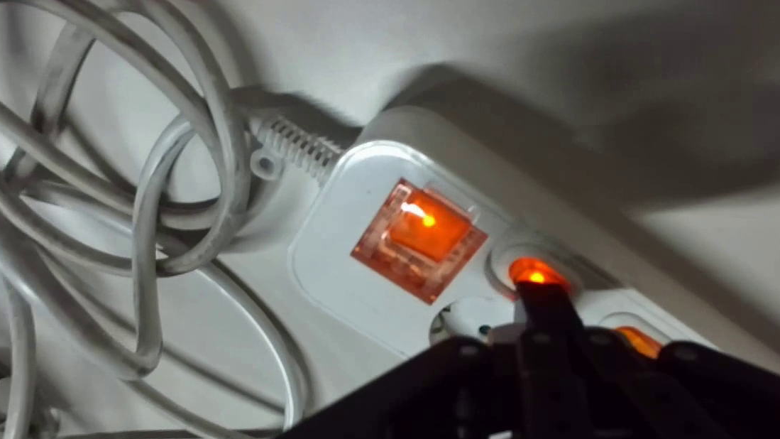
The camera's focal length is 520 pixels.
**Could you tell me the width of the big square main switch seen at x=428, y=227? Tell me briefly.**
Around 1.3 in across.

